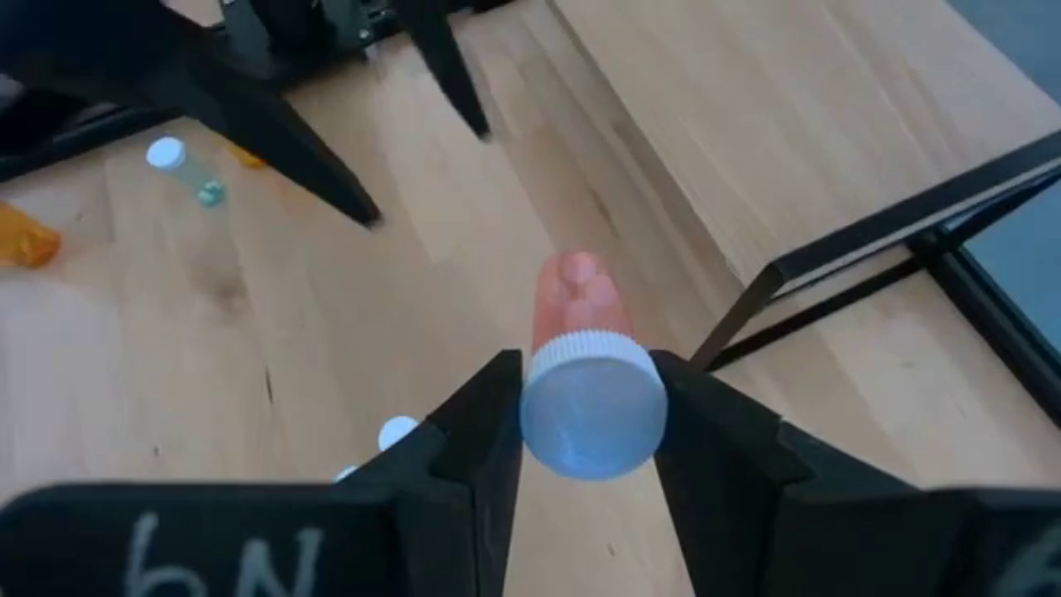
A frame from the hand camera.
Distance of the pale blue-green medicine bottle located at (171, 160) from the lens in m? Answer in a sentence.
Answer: The distance between the lens and the pale blue-green medicine bottle located at (171, 160) is 0.405 meters.
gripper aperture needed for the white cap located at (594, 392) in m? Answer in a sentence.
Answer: The span of the white cap located at (594, 392) from edge to edge is 0.025 meters.
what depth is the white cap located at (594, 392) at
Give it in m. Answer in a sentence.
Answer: The white cap located at (594, 392) lies at roughly 0.087 meters from the camera.
